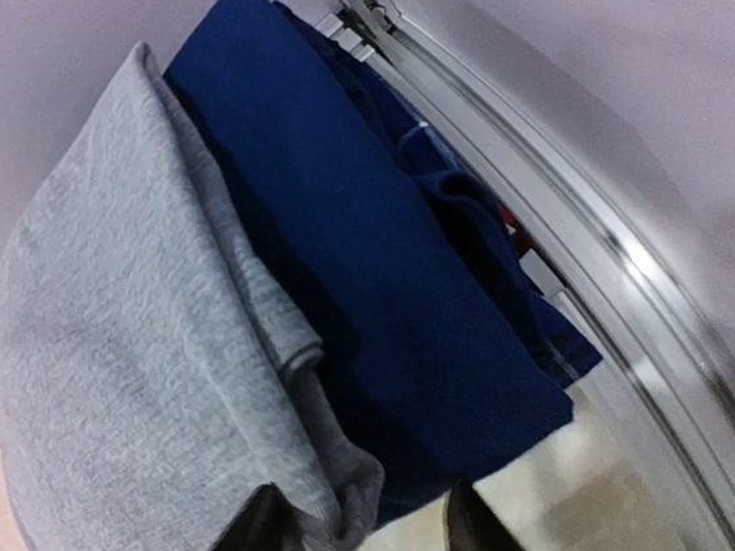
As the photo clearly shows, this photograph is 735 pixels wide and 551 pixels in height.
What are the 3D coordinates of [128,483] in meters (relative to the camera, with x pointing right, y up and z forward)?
(-0.072, -0.063, 0.111)

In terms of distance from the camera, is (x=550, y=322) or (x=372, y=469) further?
(x=550, y=322)

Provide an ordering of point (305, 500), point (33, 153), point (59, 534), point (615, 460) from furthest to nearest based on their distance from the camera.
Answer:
1. point (33, 153)
2. point (615, 460)
3. point (59, 534)
4. point (305, 500)

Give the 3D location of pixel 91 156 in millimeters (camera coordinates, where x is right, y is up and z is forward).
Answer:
(-123, 53, 168)

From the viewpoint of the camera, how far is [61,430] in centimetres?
13.2

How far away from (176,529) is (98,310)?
0.264 feet

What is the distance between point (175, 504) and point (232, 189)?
0.10 metres

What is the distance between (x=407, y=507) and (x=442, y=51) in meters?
0.29

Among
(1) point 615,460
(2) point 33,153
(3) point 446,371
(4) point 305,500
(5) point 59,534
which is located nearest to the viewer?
(4) point 305,500

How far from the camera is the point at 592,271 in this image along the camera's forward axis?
21.7 centimetres

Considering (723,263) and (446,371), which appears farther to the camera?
(723,263)

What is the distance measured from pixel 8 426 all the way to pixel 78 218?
0.367 ft

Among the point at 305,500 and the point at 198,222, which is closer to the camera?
the point at 305,500

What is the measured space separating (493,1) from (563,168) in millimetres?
109

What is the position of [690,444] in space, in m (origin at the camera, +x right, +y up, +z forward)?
(0.154, -0.080, 0.163)

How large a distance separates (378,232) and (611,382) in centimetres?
14.2

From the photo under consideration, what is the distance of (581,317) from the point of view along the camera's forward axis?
19.9cm

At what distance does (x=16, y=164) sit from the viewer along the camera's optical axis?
0.26 metres

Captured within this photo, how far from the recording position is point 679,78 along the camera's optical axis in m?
0.09

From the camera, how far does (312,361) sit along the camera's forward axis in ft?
0.32

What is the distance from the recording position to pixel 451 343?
0.10 metres

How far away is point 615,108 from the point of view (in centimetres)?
14.2

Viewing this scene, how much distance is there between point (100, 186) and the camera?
0.512 feet
